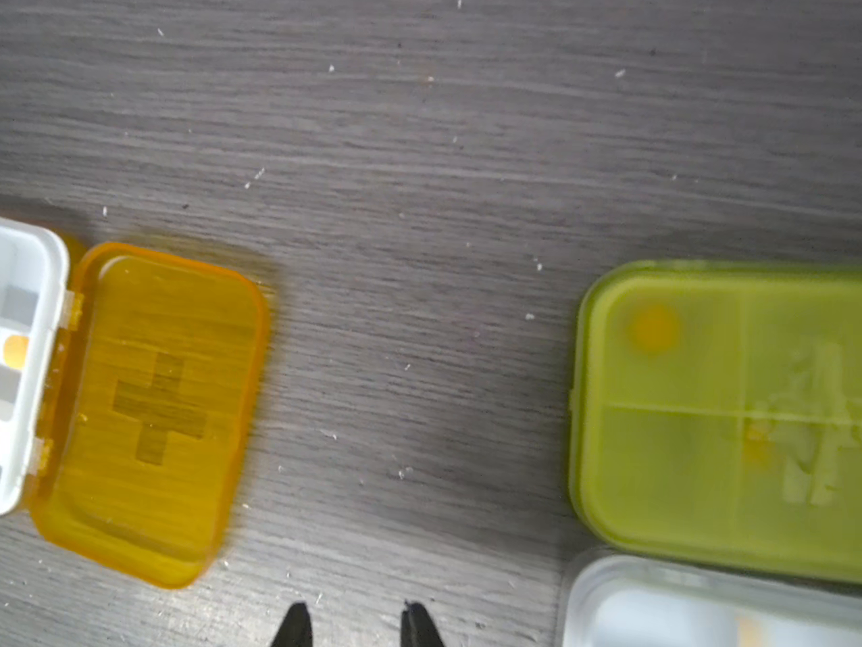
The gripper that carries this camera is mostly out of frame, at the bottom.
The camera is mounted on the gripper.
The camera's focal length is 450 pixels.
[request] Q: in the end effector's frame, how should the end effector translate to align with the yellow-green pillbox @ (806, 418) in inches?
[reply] right 4.0 inches; up 1.2 inches
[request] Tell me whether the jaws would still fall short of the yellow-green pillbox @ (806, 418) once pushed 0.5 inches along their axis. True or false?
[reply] true
